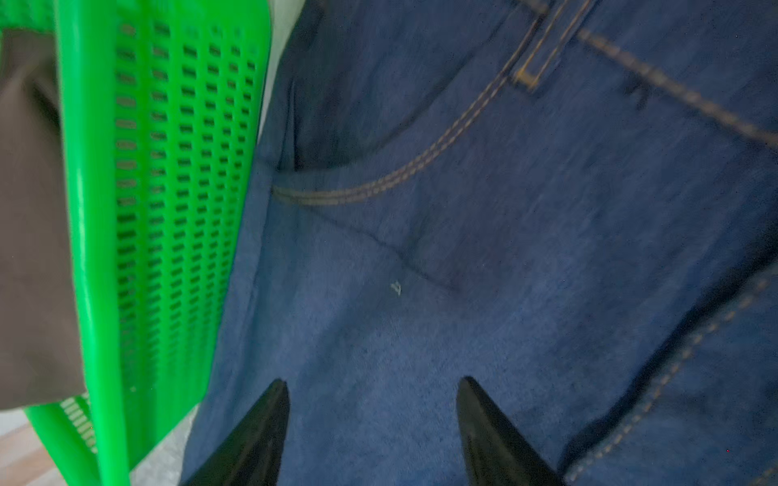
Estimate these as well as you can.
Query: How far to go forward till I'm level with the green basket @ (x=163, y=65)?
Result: 0.058 m
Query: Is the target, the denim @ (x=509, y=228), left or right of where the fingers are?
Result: right
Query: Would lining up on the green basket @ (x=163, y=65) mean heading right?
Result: no
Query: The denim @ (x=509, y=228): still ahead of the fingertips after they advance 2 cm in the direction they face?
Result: yes
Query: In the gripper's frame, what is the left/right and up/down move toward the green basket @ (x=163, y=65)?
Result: 0.076 m to the left, then 0.096 m up
